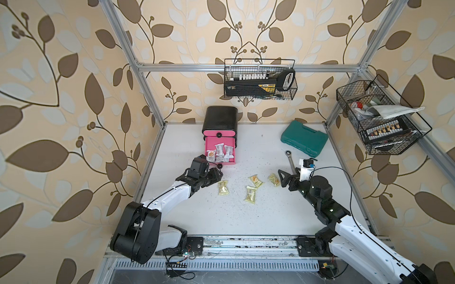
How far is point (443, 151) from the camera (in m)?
0.569
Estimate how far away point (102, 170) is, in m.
0.722
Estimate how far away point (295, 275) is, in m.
0.695
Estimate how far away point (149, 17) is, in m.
0.778
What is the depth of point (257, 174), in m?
0.975
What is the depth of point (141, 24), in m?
0.798
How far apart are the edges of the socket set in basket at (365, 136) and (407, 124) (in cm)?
13.2
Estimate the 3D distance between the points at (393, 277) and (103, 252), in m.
1.006
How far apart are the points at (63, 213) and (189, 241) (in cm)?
45.7
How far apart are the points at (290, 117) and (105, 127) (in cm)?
106.5
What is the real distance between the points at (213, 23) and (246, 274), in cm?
107.7
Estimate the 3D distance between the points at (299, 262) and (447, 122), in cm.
71.8
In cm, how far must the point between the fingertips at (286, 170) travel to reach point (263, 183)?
18.0
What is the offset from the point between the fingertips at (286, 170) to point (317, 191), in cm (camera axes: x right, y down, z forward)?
4.4, 4.1, -20.3
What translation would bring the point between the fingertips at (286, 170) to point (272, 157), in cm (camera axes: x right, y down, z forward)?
-1.3, -3.6, 24.3
